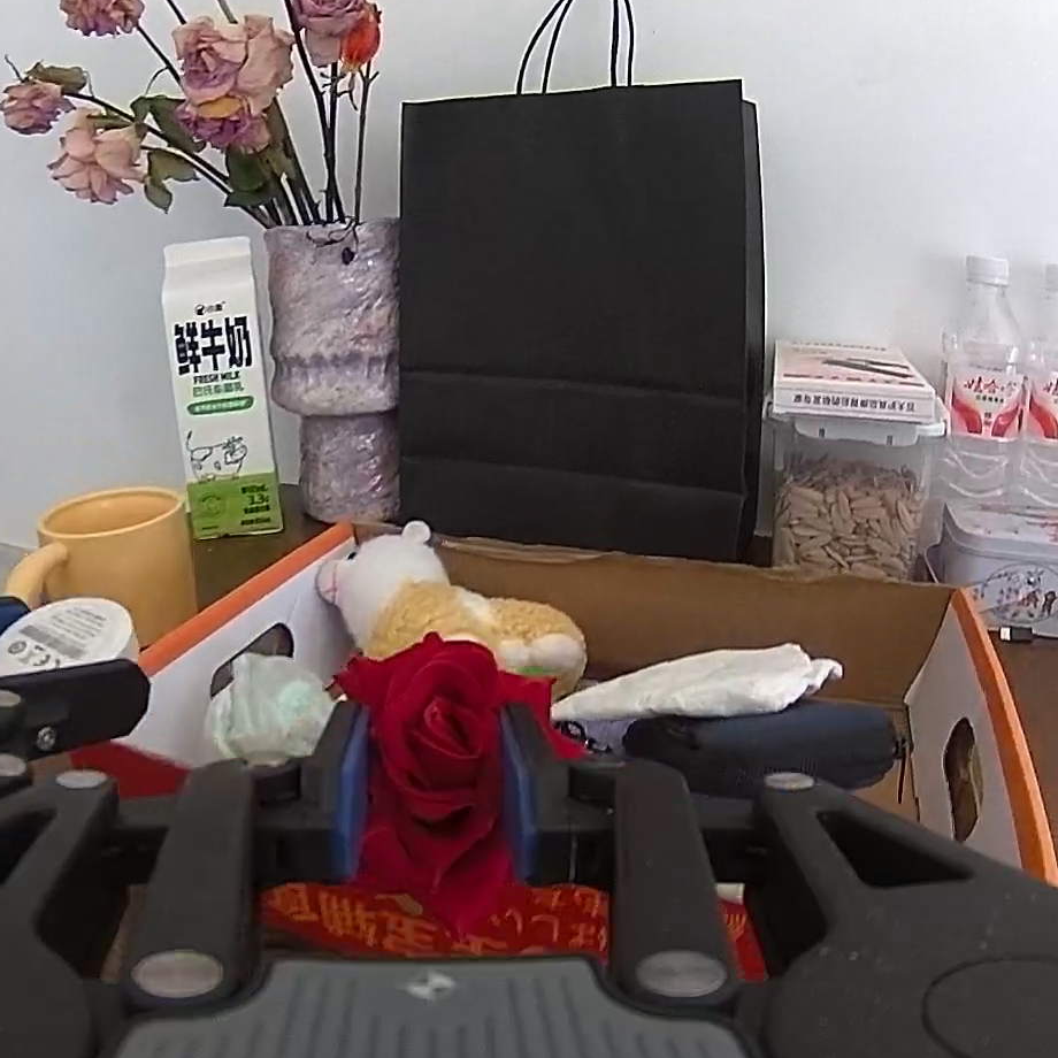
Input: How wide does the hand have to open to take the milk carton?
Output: roughly 2.8 in
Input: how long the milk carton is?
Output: Maybe 9.1 in.
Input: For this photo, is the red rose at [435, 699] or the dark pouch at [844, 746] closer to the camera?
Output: The red rose is closer to the camera.
